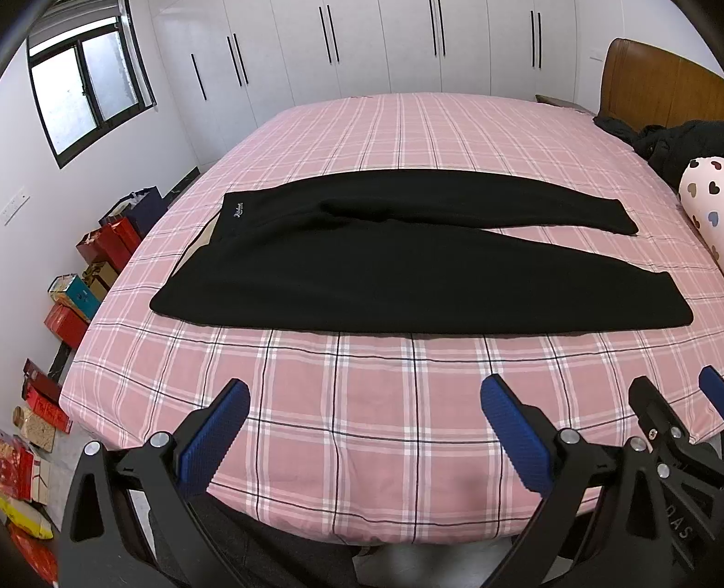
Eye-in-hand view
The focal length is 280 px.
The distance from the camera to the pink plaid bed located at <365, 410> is 25.3 cm.
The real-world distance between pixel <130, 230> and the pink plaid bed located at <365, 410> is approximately 179.2 cm.
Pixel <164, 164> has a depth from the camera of 190.6 cm.
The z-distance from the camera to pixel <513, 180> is 45.7 cm.
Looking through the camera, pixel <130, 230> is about 125.7 cm away.
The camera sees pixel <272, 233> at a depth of 42.3 cm.
